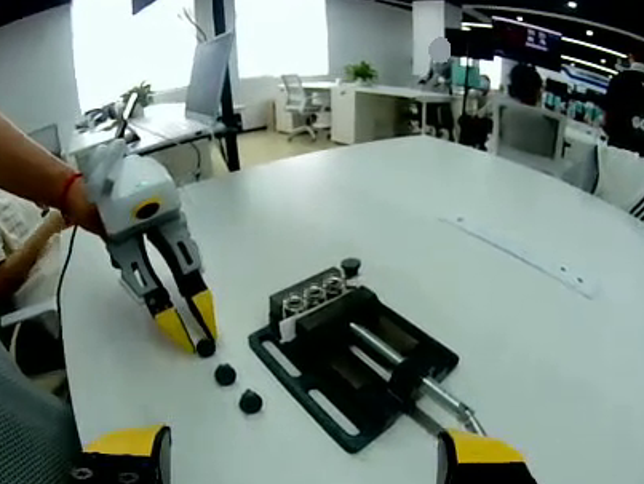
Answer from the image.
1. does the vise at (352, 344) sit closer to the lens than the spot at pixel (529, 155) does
Yes.
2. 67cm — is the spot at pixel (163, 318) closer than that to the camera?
Yes.
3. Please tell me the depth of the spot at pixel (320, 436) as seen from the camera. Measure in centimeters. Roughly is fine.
Somewhere near 23cm.
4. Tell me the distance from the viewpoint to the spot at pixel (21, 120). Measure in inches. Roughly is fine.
107in or so.
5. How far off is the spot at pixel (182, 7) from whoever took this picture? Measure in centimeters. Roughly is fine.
Roughly 346cm.
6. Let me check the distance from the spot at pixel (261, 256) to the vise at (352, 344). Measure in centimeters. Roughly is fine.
I'd say 22cm.
